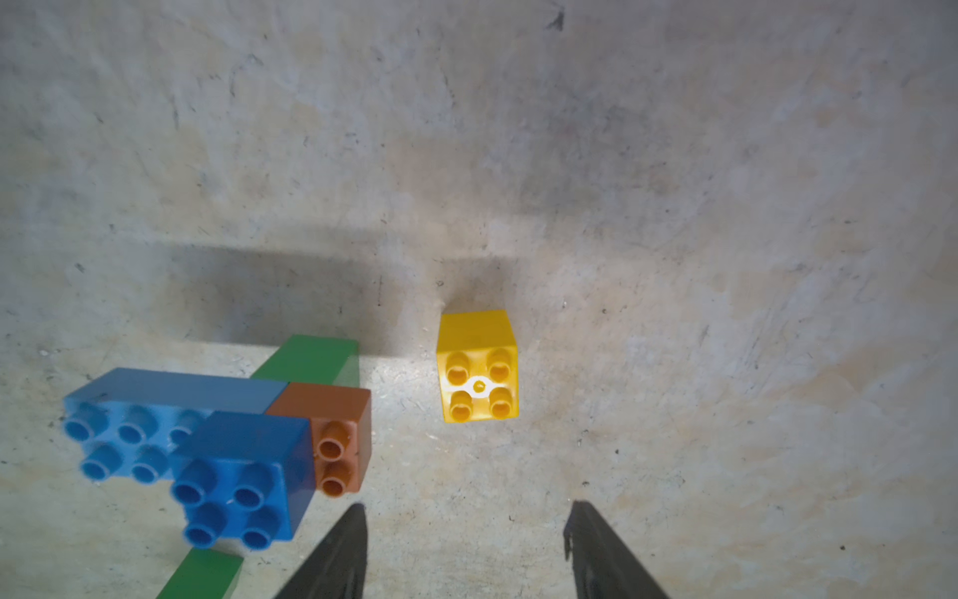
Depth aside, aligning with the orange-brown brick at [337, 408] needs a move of 5cm to the left and 1cm up.
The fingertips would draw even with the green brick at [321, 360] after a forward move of 6cm.
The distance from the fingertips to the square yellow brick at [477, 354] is 5cm.
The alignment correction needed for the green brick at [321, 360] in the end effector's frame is 7cm to the left and 0cm up.
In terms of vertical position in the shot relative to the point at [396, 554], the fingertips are further up.
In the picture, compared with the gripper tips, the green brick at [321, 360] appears higher.
